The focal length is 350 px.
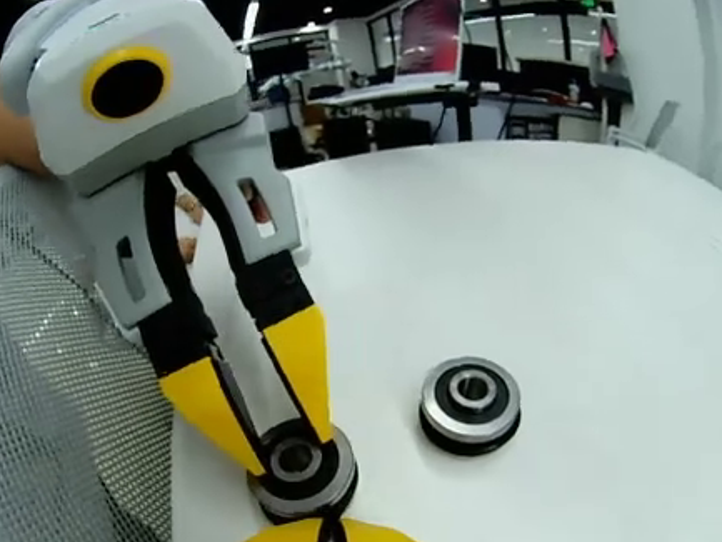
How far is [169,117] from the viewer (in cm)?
10.1

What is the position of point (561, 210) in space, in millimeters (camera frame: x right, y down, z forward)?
(212, -74, 331)

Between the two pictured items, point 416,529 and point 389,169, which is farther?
point 389,169

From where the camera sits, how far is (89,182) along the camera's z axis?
10.4 centimetres

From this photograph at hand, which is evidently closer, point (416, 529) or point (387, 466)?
point (416, 529)

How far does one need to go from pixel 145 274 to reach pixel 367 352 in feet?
0.39

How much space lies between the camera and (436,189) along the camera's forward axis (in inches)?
15.51

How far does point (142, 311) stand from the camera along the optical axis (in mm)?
108

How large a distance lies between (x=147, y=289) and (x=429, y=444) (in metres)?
0.13

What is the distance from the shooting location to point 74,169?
91mm

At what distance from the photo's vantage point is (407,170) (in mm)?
469

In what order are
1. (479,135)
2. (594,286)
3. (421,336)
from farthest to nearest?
1. (479,135)
2. (594,286)
3. (421,336)

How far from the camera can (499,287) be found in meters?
0.22

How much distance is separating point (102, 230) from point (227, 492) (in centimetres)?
12.3

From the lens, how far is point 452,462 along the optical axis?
125mm

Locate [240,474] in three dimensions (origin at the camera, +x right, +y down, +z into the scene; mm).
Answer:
(-52, 87, 128)
